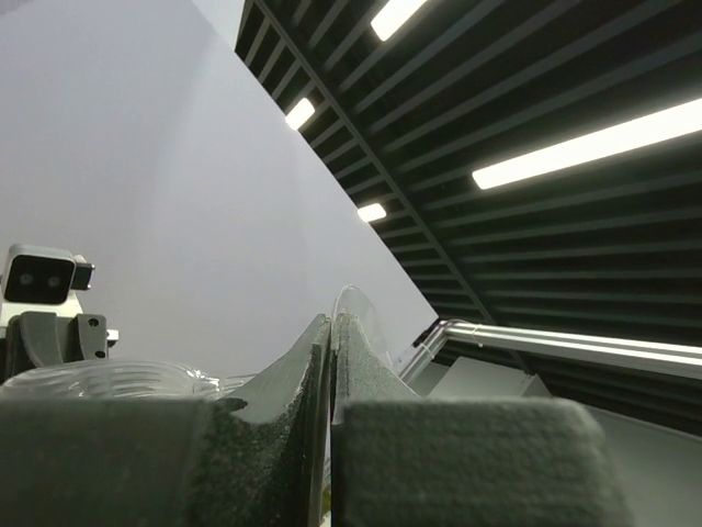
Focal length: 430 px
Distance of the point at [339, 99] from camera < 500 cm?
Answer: Yes
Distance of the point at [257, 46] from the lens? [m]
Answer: 2.970 m from the camera.
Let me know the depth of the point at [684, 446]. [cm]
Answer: It's about 274.8 cm away.
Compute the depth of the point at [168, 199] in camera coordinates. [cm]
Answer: The point at [168, 199] sits about 82.2 cm away.
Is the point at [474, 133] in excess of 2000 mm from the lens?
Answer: Yes
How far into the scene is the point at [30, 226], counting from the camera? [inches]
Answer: Somewhere near 29.2 in.
